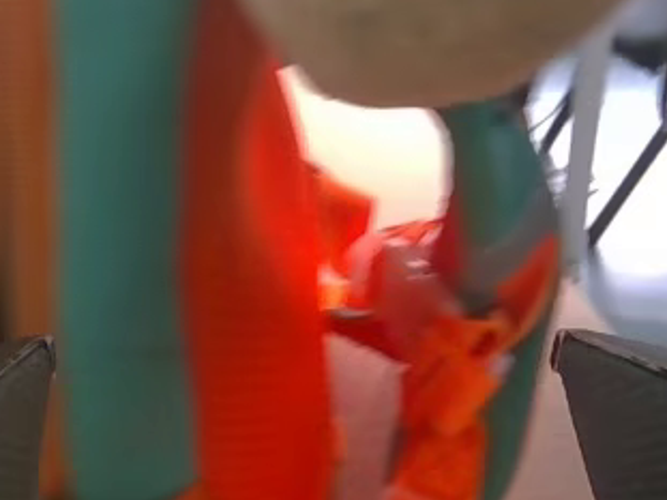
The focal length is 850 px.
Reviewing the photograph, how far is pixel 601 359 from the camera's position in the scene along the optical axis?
9.8 cm

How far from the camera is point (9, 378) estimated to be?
0.081 m

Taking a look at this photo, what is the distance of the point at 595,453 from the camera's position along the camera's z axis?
100 mm

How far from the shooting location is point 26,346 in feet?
0.302
